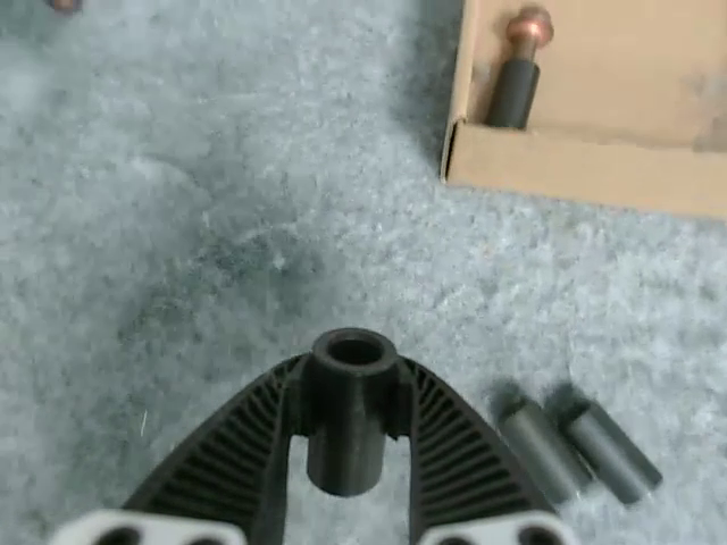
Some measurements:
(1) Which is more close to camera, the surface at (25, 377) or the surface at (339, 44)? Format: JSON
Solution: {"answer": "surface at (25, 377)"}
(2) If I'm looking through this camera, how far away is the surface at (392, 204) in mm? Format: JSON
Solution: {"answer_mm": 223}
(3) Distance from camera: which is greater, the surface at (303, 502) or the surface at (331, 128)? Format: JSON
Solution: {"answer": "surface at (331, 128)"}
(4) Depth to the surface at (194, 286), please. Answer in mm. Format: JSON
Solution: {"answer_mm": 216}
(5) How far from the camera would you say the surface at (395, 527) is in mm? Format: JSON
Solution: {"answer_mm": 189}
